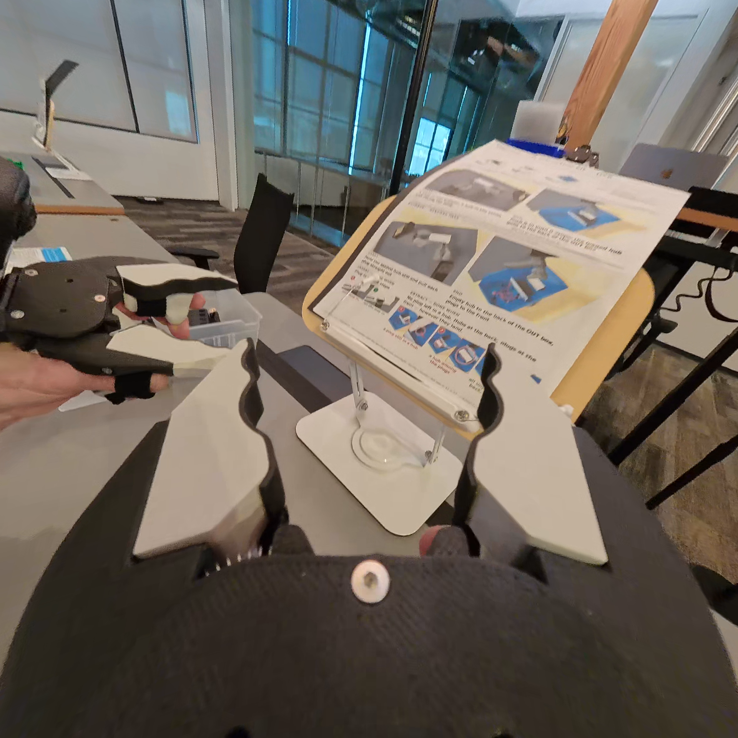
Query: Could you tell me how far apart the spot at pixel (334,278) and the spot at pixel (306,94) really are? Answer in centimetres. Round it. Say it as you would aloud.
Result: six hundred five centimetres
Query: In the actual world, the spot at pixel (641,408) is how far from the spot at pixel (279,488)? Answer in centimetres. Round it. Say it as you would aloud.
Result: three hundred three centimetres
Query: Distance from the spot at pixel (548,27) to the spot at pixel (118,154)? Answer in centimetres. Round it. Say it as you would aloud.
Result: four hundred eighty-seven centimetres
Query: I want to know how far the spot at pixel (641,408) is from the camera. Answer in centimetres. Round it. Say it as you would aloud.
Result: two hundred thirty centimetres
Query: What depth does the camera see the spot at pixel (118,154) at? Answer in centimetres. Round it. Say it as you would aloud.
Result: three hundred eighty-two centimetres
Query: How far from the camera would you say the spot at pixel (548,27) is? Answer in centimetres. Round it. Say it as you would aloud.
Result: two hundred eighty-four centimetres
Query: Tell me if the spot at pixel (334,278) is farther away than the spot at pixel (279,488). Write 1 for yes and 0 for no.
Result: 1
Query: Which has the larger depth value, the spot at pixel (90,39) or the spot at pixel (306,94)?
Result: the spot at pixel (306,94)
